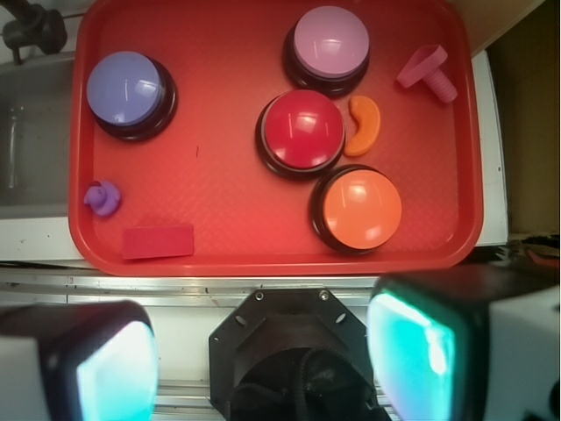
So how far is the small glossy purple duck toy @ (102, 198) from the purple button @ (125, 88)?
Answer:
About 10.3 centimetres
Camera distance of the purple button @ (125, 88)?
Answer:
About 25.0 centimetres
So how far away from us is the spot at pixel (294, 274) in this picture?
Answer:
About 27.7 centimetres
